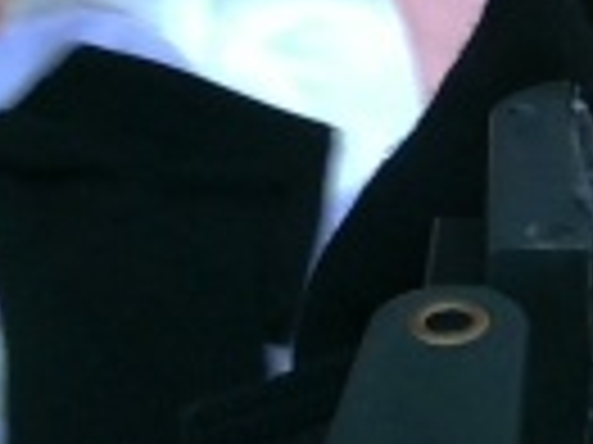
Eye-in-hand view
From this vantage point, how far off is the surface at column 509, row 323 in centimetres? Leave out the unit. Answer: 6.9
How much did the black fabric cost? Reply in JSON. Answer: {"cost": null, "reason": "The price can't be told from the photo."}
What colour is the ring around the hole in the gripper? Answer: The ring is a brassy gold colour.
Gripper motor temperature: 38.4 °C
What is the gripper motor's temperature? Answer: The gripper motor's temperature is 38.4 °C.
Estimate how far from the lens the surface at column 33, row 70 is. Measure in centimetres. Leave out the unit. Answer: 32.0
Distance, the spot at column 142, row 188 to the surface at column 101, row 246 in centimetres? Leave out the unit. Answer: 1.9
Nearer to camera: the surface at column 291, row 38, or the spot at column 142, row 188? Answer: spot at column 142, row 188
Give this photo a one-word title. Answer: Closeup
